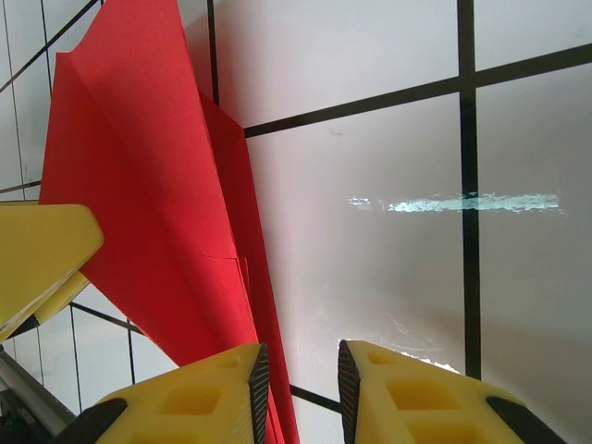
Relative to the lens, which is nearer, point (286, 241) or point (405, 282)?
point (405, 282)

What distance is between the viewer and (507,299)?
9.0cm

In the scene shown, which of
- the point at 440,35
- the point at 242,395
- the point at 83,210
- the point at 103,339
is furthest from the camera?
the point at 103,339

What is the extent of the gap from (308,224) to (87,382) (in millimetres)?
259

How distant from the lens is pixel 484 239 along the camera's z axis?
93mm

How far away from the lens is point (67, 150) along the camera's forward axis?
0.153 metres

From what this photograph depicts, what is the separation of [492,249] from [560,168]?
23 mm

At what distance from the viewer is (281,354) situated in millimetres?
141

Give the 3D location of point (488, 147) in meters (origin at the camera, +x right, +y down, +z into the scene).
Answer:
(0.048, -0.019, 0.090)

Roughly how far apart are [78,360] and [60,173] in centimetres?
20.8

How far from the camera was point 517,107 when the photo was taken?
0.280ft

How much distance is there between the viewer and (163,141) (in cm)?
14.1

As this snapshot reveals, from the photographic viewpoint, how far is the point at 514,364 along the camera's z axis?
0.296ft

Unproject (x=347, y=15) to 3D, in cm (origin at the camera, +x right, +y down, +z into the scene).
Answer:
(1.6, -6.5, 11.2)

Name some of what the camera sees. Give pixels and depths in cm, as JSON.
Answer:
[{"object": "table", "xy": [388, 231], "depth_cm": 10.9}]

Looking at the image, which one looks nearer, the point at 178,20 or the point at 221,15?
the point at 178,20

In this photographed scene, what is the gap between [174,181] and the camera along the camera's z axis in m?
0.143

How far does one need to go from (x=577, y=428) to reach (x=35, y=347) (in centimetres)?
44.6
